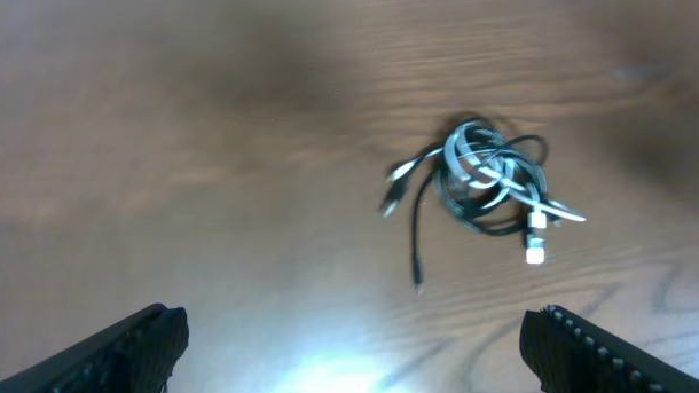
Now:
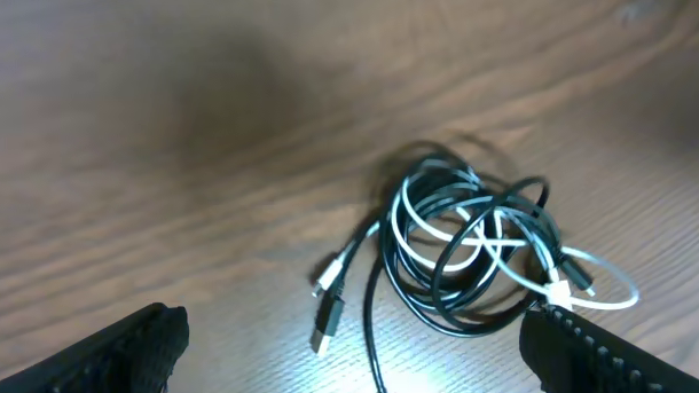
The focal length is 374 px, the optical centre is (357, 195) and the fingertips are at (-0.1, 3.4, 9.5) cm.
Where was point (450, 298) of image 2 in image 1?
[472, 207]
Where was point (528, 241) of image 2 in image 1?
[528, 189]
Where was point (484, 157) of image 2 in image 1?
[509, 133]
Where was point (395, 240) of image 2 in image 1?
[446, 162]
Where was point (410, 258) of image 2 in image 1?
[454, 175]
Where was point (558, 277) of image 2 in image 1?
[540, 210]
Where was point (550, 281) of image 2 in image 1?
[534, 211]
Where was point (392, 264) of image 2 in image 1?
[441, 177]
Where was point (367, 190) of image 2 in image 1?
[434, 130]
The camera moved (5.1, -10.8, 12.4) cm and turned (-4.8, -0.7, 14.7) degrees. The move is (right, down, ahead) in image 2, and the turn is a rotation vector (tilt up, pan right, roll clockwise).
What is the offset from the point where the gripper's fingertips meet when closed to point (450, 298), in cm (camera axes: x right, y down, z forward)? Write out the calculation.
Match in image 1: (472, 207)
Lens distortion: small
With the camera's turn undone = (472, 207) rotated by (4.8, 0.7, -14.7) degrees = (473, 146)
Disparity in y = 146 - 298 = -152 px
Pixels from centre = 146 - 195 = -49 px
Depth = (focal length · move down - pixels from centre · move ahead) / disparity = (374 · (-10.8) - (-49) · 12.4) / (-152) = (-4039.2 - (-607.6)) / (-152) = -3431.6 / (-152) = 22.6 cm
Right of the camera = (x - centre x) · depth / focal length = (450 - 357) · 22.6 / 374 = 5.6 cm
Down from the camera = (y - centre y) · depth / focal length = (298 - 195) · 22.6 / 374 = 6.2 cm
Offset = (right, down, depth) - fingertips = (5.6, 6.2, 22.6) - (-0.1, 3.4, 9.5) = (5.7, 2.8, 13.1) cm
Between the fingers? no
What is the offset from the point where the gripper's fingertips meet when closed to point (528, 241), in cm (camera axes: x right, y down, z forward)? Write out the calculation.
Match in image 1: (528, 189)
Lens distortion: small
With the camera's turn undone = (528, 189) rotated by (4.8, 0.7, -14.7) degrees = (524, 113)
Disparity in y = 113 - 241 = -128 px
Pixels from centre = 113 - 195 = -82 px
Depth = (focal length · move down - pixels from centre · move ahead) / disparity = (374 · (-10.8) - (-82) · 12.4) / (-128) = (-4039.2 - (-1016.8)) / (-128) = -3022.4 / (-128) = 23.6 cm
Right of the camera = (x - centre x) · depth / focal length = (528 - 357) · 23.6 / 374 = 10.8 cm
Down from the camera = (y - centre y) · depth / focal length = (241 - 195) · 23.6 / 374 = 2.9 cm
Offset = (right, down, depth) - fingertips = (10.8, 2.9, 23.6) - (-0.1, 3.4, 9.5) = (10.9, -0.5, 14.1) cm
Between the fingers? no
